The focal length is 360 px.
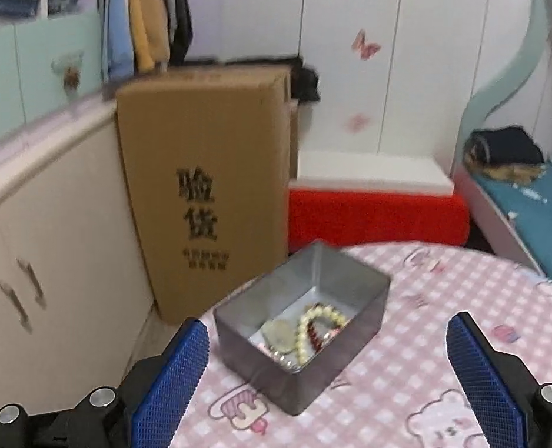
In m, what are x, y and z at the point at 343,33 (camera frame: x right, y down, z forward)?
(0.260, -0.802, 1.357)

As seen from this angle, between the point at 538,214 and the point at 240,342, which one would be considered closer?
the point at 240,342

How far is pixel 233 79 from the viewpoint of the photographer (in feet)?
2.879

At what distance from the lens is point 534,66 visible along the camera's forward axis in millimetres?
1261

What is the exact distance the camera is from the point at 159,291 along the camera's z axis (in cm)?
121.0

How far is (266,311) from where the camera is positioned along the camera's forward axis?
0.358 meters

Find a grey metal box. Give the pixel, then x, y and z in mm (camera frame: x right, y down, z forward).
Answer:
(302, 335), at (25, 109, 343)

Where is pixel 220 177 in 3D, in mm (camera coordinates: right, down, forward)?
(-147, -122, 958)

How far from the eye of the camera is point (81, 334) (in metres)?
0.793

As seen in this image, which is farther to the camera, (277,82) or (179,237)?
(179,237)

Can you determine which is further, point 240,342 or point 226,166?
point 226,166

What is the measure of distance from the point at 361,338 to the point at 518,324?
20.1 centimetres

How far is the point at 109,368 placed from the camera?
3.001 feet

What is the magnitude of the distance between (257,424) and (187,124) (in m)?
0.767

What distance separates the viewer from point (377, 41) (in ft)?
4.455

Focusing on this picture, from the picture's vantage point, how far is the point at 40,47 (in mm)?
654

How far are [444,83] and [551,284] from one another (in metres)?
1.303

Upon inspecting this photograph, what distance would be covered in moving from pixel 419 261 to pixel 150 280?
3.238 feet
